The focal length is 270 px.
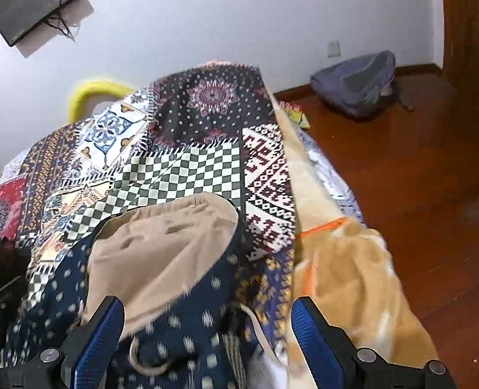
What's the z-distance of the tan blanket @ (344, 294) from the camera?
0.214 metres
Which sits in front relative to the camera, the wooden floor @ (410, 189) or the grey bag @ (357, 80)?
the wooden floor
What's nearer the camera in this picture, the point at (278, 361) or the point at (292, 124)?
the point at (278, 361)
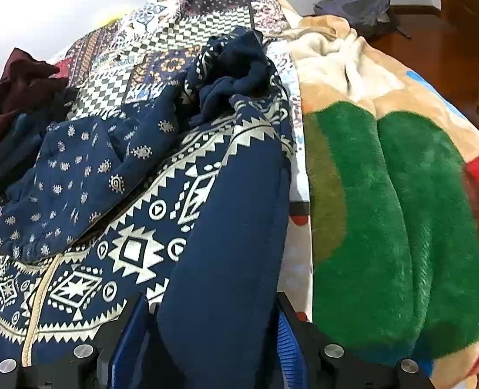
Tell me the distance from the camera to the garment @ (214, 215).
0.111 metres
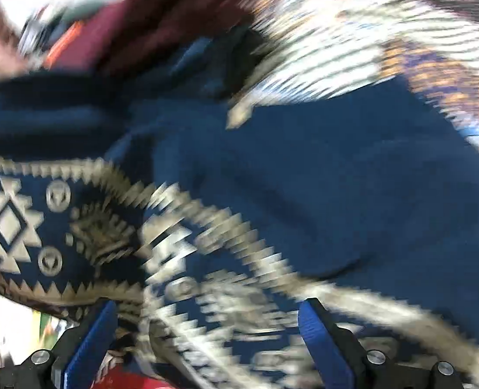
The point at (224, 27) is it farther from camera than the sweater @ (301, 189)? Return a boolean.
true
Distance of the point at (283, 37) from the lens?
0.314 metres
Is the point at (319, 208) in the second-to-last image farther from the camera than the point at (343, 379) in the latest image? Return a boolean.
true
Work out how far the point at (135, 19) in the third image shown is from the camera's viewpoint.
0.213 metres
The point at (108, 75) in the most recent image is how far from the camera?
0.250 metres
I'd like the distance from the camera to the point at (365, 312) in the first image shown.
0.200 metres
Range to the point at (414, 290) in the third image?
0.123 metres
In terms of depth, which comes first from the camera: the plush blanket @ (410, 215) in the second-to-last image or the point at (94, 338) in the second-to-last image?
the point at (94, 338) in the second-to-last image
